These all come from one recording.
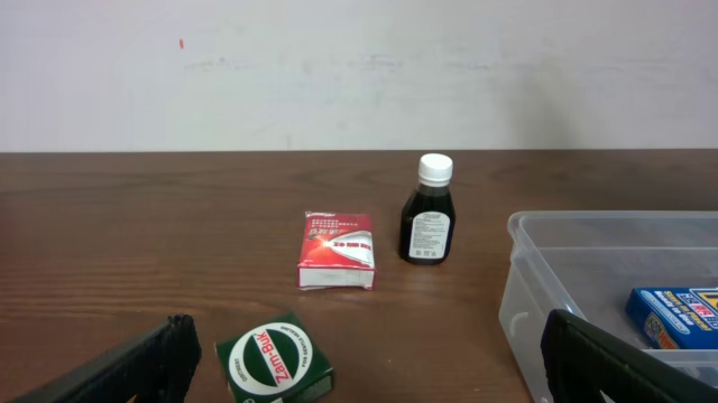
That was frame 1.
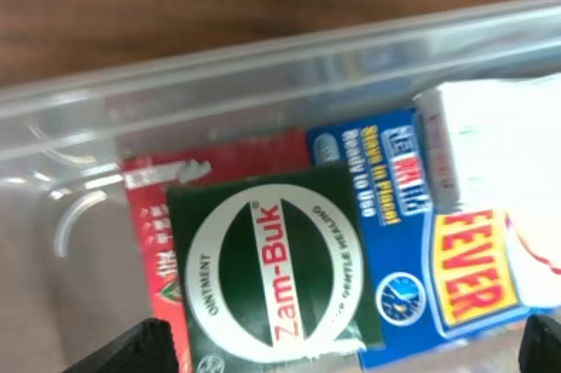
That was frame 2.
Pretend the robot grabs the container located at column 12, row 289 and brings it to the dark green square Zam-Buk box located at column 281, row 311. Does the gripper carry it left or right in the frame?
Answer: right
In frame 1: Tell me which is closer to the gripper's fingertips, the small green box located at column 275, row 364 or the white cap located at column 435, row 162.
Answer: small green box
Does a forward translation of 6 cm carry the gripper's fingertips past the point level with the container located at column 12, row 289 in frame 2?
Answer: No
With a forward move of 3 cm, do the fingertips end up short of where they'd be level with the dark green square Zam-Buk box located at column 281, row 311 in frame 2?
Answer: Yes
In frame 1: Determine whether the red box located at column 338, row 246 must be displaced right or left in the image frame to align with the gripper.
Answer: right
